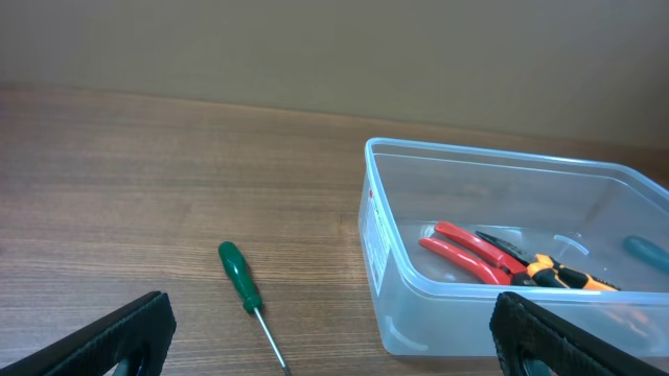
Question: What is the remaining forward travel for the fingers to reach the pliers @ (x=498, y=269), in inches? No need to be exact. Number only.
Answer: 7

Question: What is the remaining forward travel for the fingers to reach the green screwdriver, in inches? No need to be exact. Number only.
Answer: 6

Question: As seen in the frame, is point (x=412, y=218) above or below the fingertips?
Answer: above

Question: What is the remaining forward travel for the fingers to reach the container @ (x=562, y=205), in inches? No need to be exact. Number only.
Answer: 11

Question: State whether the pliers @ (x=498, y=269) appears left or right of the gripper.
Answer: right

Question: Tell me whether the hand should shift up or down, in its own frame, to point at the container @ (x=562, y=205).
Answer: down

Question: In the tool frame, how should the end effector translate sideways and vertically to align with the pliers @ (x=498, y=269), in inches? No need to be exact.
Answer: right by 6; down by 5

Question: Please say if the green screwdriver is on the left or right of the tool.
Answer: left

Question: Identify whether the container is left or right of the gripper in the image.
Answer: right

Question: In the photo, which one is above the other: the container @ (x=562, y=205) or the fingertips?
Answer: the container @ (x=562, y=205)

